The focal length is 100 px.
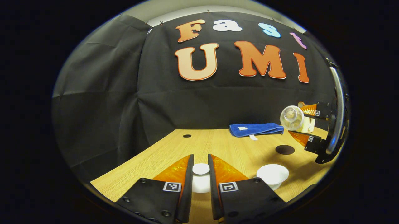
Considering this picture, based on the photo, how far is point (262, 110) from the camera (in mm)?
592

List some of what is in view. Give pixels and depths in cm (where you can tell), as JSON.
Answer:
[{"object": "white round teacup", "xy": [272, 175]}, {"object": "white ceramic teacup lid", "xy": [201, 171], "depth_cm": 10.1}, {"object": "folded blue cloth", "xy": [255, 129], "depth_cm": 57.3}, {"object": "dark round coaster", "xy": [284, 149]}, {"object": "pale wood counter", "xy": [199, 144], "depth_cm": 50.1}]

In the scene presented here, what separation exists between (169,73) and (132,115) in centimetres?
44.5

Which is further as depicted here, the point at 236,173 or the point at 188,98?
the point at 188,98

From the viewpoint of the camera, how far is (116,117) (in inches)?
18.58

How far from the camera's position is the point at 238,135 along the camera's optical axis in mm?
565

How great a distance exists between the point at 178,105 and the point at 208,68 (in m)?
0.369

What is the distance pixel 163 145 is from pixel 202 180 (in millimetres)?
460

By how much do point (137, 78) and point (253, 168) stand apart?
94.4cm

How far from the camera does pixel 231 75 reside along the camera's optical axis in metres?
0.601

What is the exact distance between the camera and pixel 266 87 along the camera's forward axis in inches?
21.10

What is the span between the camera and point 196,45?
1.931 feet

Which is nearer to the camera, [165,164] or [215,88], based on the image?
[165,164]

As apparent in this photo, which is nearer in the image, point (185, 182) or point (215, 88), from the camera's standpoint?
point (185, 182)

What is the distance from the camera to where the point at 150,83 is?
675 mm

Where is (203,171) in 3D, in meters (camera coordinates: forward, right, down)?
(0.101, 0.004, 0.078)

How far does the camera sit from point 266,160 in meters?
0.279

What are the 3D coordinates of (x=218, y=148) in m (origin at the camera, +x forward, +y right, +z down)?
(0.451, 0.094, 0.189)
